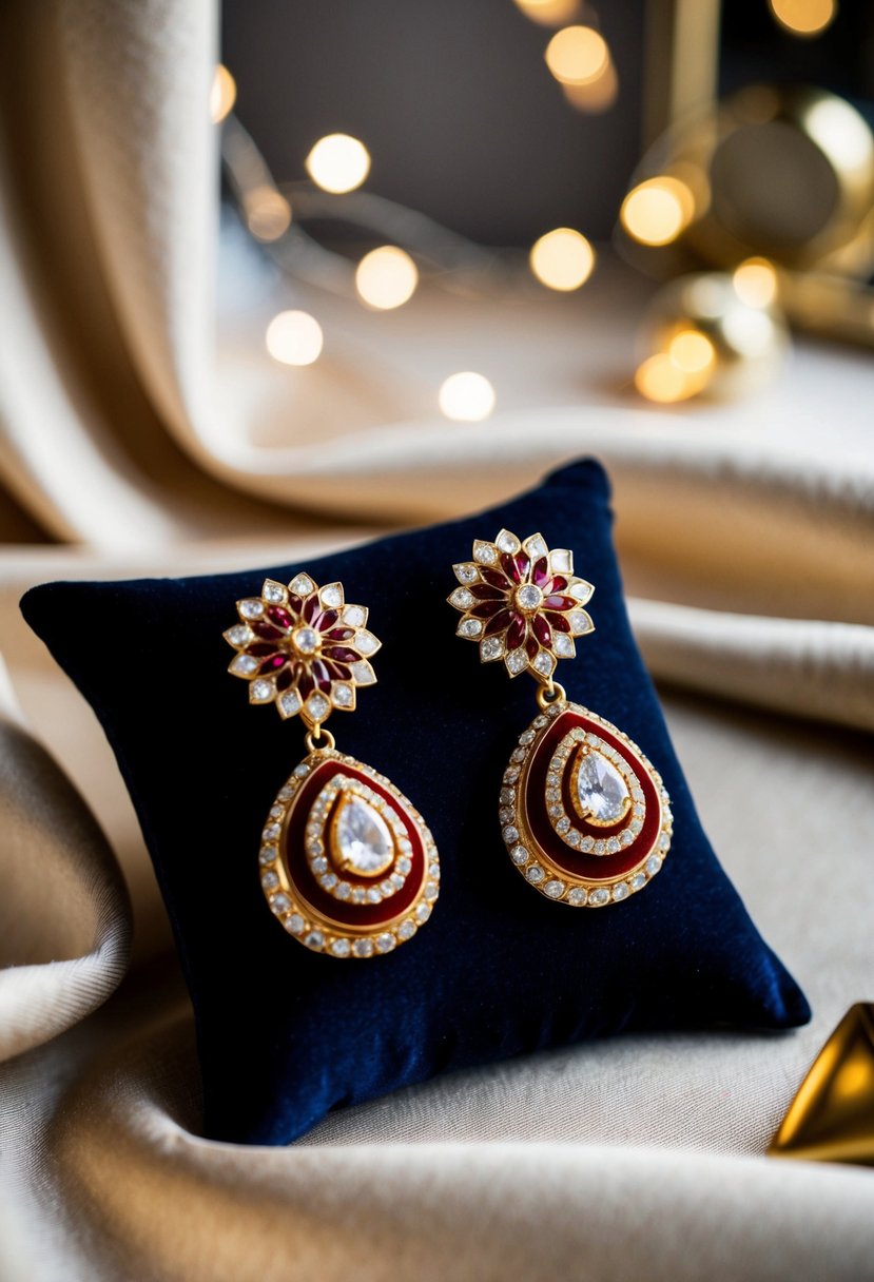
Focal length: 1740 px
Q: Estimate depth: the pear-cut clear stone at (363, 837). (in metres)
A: The camera sees the pear-cut clear stone at (363, 837) at a depth of 0.225 m.
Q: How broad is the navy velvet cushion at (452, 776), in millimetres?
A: To fit around the navy velvet cushion at (452, 776), the fingers should spread 103 mm.
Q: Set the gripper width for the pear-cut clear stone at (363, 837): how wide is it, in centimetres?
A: Edge to edge, the pear-cut clear stone at (363, 837) spans 0.7 cm.
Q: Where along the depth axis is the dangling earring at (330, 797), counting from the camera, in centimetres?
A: The dangling earring at (330, 797) lies at roughly 22.7 cm from the camera.
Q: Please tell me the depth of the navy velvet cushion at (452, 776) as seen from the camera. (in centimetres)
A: The distance between the lens and the navy velvet cushion at (452, 776) is 23.8 cm.
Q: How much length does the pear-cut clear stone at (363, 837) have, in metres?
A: At full length, the pear-cut clear stone at (363, 837) measures close to 0.010 m.
